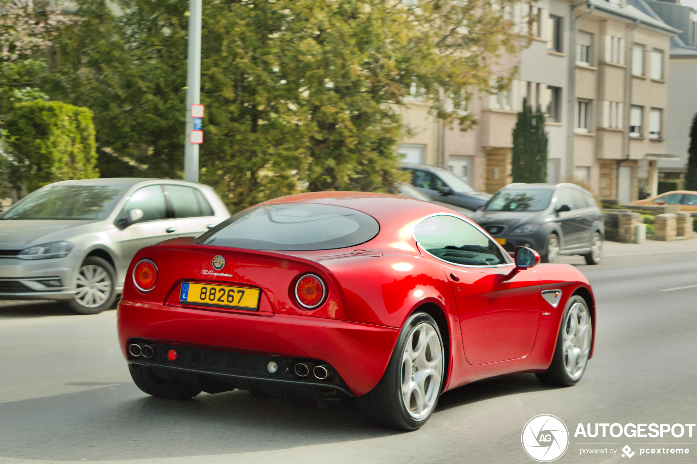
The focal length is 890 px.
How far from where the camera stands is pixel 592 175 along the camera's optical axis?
47.2 meters

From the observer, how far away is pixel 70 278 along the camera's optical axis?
9.60 metres

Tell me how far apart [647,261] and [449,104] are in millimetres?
16152

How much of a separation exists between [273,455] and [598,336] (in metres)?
5.54

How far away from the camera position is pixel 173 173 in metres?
17.7

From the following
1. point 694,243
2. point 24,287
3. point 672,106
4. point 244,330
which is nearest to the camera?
point 244,330

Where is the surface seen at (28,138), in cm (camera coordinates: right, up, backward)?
(-522, 152, -1448)

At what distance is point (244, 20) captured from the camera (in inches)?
658

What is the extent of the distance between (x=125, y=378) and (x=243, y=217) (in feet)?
5.42

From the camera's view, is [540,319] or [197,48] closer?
[540,319]

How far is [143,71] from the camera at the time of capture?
16.5 metres

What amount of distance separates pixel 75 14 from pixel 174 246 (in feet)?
46.4

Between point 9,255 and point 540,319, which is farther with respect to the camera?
point 9,255

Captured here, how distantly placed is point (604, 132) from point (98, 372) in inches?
1725

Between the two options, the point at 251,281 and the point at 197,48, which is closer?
the point at 251,281

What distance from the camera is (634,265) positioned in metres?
19.7

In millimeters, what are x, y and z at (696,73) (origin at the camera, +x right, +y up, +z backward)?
(24890, 11332, -63375)

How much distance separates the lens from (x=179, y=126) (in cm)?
1666

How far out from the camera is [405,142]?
32594 millimetres

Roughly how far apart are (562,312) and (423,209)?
1475 millimetres

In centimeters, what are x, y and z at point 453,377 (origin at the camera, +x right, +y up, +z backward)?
(63, -87, -532)

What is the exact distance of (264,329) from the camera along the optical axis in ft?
15.2

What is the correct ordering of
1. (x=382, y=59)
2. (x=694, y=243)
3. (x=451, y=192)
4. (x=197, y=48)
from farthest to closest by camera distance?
(x=694, y=243) > (x=451, y=192) > (x=382, y=59) > (x=197, y=48)
